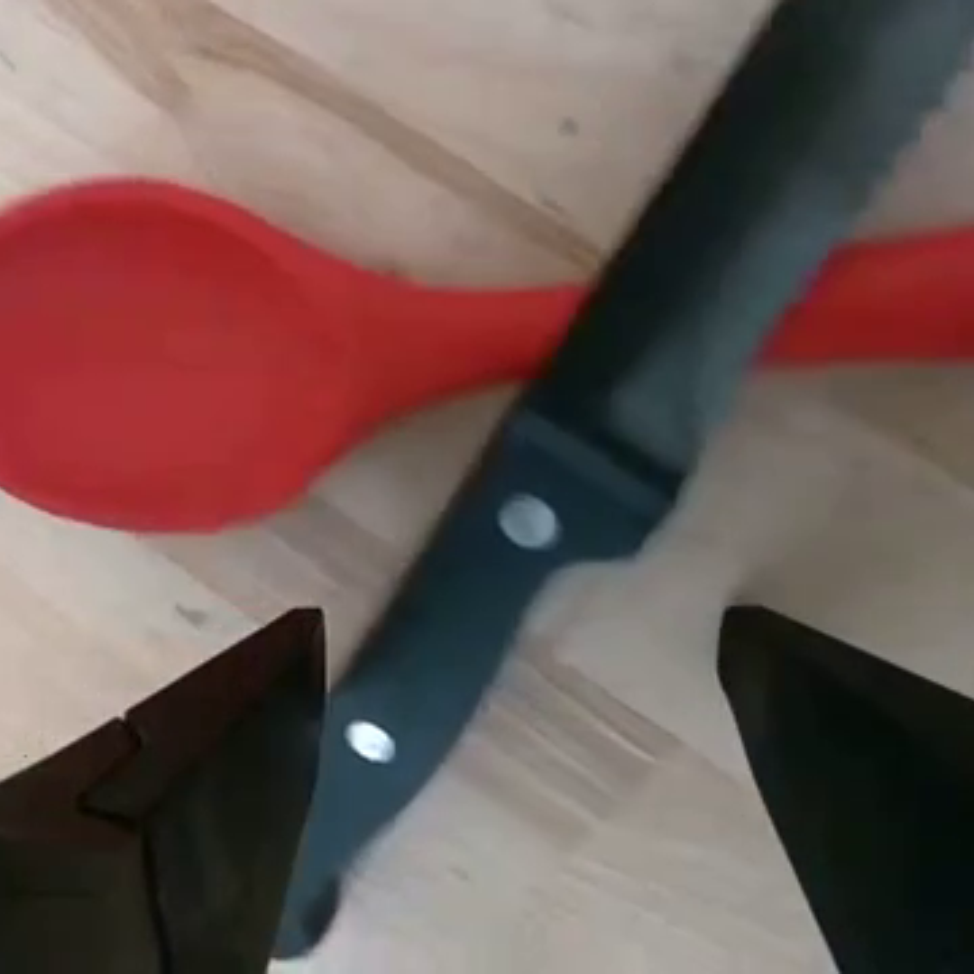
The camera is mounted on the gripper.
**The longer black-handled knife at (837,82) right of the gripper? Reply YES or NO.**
YES

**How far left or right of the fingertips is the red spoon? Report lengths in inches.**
left by 1.5

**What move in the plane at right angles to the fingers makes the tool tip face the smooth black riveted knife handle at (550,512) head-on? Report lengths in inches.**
right by 0.0 / up by 0.9

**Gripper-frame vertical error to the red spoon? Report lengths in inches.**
up by 1.4

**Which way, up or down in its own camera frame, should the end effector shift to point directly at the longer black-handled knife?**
up

